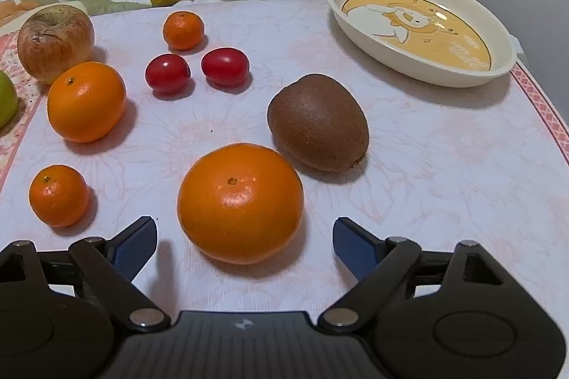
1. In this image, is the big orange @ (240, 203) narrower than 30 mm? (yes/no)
No.
